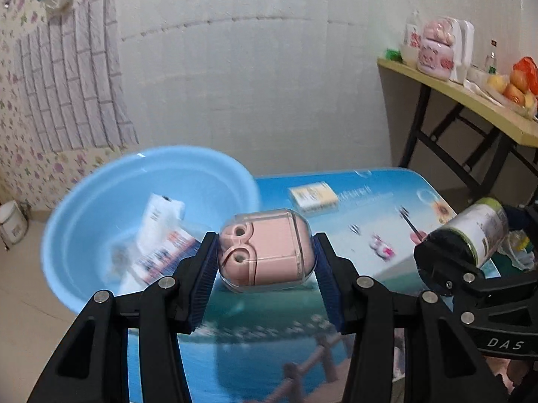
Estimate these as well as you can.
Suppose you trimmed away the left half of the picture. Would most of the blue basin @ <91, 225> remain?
No
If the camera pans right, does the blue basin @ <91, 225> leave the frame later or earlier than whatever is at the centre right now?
Earlier
